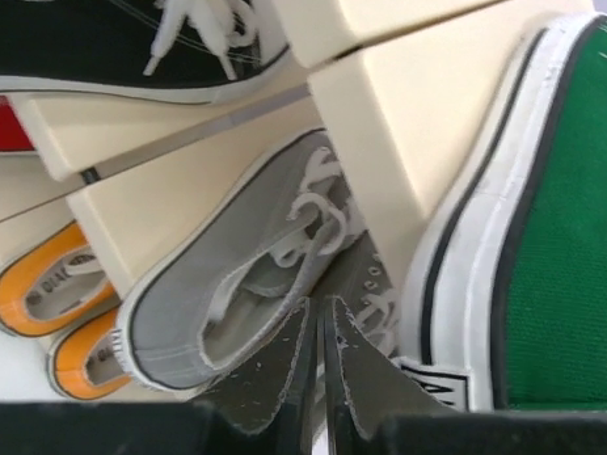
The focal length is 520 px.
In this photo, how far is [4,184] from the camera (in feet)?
1.47

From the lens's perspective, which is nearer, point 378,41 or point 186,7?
point 378,41

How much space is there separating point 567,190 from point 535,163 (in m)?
0.01

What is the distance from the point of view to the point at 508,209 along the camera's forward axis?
0.13 metres

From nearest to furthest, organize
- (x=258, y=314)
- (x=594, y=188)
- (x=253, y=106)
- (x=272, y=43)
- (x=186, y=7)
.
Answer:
(x=594, y=188) < (x=186, y=7) < (x=258, y=314) < (x=272, y=43) < (x=253, y=106)

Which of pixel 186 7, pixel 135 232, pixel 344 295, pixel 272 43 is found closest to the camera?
pixel 186 7

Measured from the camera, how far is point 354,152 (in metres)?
0.15

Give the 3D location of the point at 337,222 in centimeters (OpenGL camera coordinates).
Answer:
(2.1, 0.3, -30.7)

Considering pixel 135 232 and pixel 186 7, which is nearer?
pixel 186 7

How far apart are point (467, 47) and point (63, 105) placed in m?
0.21

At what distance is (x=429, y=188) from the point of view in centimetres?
15.1

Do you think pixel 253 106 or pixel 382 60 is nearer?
pixel 382 60

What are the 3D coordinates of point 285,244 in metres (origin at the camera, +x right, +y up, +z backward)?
(-0.010, -0.010, -0.291)

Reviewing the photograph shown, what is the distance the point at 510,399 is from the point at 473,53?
0.427 ft

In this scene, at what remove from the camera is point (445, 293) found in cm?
12.1

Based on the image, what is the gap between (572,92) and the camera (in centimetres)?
16.4

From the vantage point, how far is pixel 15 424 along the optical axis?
34 mm

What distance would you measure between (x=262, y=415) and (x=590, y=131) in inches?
5.30

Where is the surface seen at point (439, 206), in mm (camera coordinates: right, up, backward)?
(41, 6, -151)

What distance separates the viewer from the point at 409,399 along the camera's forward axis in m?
0.08

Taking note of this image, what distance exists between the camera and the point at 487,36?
0.20 m

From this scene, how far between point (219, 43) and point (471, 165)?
16.0cm

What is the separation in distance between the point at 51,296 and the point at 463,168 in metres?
0.35
